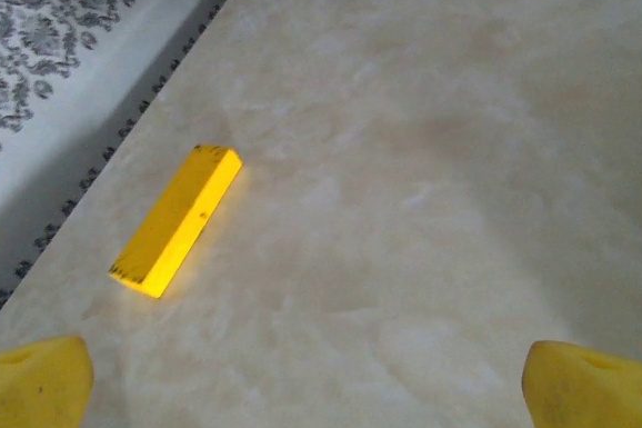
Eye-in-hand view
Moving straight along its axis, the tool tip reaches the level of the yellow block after 13.3cm.
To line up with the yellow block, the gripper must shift left.
